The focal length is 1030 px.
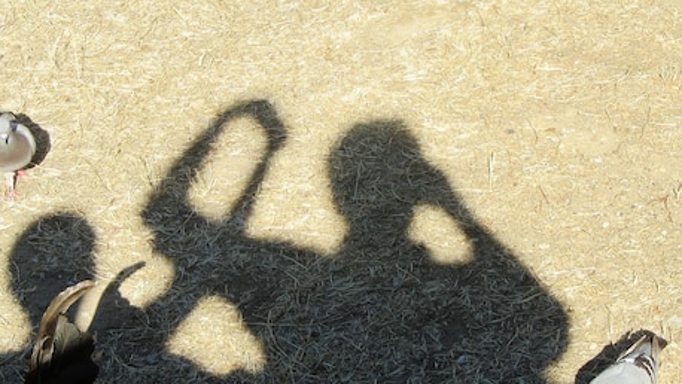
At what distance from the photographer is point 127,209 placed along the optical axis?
615 cm

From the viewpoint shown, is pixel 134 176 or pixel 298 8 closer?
pixel 134 176

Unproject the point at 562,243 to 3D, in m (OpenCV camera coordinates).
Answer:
(1.23, 0.29, 5.75)

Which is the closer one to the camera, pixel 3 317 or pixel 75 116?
pixel 3 317

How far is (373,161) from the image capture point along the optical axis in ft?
20.8

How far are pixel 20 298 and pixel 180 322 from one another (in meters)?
0.94

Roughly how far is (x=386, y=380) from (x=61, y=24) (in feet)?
13.0

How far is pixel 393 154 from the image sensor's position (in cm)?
637

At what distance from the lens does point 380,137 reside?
6.47m

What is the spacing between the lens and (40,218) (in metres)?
6.14

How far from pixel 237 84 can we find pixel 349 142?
3.26ft

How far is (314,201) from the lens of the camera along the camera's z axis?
6.13 m

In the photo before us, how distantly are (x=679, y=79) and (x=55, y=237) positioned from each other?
4041 mm

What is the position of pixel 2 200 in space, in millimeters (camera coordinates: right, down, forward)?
(-2090, 50, 6275)

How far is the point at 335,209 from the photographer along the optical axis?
239 inches

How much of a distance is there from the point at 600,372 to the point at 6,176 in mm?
3675

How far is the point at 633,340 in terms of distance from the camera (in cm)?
520

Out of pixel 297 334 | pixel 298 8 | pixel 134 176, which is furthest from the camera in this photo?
pixel 298 8

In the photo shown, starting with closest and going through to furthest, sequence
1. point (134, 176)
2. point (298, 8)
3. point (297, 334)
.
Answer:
point (297, 334)
point (134, 176)
point (298, 8)

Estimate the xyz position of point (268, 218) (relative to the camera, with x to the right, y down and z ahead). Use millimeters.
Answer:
(-426, 154, 6040)

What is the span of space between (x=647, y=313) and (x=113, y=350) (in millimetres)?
2770

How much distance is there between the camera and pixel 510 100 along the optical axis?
6670 mm

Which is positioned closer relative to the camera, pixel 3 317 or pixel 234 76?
pixel 3 317
